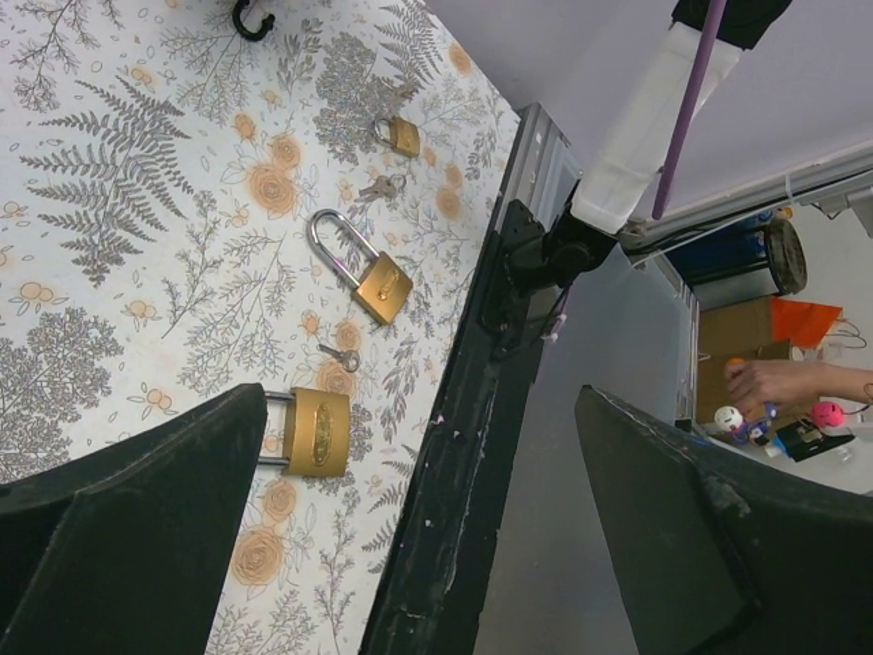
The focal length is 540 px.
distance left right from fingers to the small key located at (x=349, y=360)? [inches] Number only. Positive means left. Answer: +2.6
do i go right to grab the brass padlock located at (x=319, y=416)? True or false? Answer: False.
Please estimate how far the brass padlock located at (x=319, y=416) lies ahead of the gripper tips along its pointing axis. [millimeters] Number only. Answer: 134
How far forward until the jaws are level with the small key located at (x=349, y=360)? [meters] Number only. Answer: 0.199
